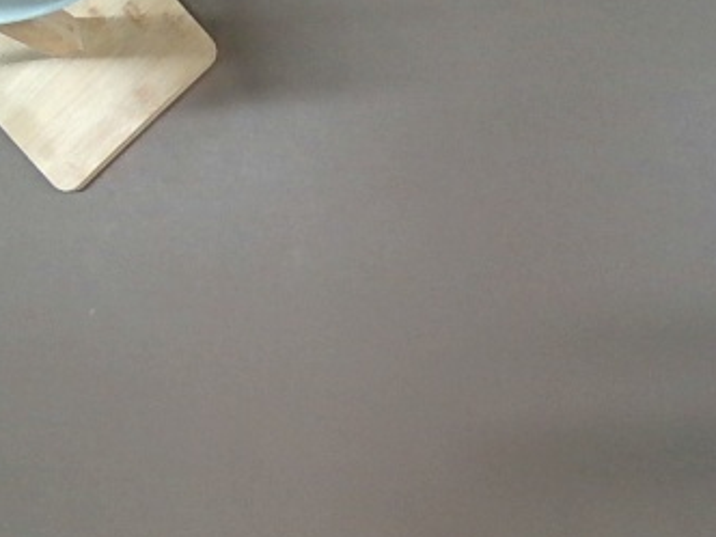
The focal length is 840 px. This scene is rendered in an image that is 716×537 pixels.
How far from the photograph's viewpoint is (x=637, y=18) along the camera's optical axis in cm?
60.6

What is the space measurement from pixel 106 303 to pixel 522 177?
0.328m

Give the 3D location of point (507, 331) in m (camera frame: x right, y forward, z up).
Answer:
(0.112, 0.622, -0.047)

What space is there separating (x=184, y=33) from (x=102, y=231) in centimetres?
15.9

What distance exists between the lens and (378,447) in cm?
63.3

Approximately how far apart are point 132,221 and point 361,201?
174mm

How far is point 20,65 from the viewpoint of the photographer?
635 mm

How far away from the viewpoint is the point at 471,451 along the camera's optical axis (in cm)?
62.7

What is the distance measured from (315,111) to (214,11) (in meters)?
0.103

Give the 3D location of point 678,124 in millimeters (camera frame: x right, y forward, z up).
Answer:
(232, 606, 104)

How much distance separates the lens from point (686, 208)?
1.994 ft

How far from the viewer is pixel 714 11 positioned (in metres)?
0.601

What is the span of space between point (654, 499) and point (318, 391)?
0.269 metres

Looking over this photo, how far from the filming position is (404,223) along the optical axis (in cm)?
62.5

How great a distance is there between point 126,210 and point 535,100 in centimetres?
31.5

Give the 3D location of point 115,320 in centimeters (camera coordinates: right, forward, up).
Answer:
(-18.6, 64.6, -4.1)

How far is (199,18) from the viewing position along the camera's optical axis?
63.1 cm

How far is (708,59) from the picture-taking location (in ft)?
1.978
